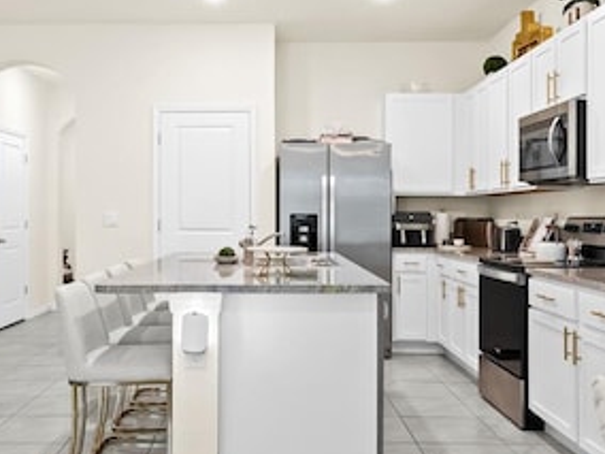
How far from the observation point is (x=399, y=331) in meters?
5.75

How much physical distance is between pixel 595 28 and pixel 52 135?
266 inches

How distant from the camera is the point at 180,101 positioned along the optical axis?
5639 mm

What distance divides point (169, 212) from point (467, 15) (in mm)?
2844

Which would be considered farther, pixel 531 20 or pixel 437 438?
pixel 531 20

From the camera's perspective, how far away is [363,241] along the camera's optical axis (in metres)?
5.56

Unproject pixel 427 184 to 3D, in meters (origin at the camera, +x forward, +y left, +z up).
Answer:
(6.06, -1.04, 0.36)

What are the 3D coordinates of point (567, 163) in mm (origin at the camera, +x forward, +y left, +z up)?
(3950, -1433, 350)

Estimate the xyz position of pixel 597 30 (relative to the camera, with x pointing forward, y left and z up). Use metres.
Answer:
(3.68, -1.48, 1.00)

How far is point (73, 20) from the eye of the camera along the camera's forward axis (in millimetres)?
5497

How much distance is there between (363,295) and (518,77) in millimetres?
2792

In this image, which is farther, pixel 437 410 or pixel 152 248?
pixel 152 248

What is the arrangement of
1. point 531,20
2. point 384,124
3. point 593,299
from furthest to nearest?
point 384,124 > point 531,20 > point 593,299

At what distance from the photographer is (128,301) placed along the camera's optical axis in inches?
161

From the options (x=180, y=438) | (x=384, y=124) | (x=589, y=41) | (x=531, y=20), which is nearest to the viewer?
(x=180, y=438)

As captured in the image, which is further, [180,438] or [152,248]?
[152,248]

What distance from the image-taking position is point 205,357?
257 centimetres

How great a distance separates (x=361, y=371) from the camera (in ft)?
8.76

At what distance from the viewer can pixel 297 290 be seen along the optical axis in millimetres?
2551

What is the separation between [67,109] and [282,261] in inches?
238

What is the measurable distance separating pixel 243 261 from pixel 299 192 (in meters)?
1.74

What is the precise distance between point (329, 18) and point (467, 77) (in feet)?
5.26

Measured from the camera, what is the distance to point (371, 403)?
8.78ft
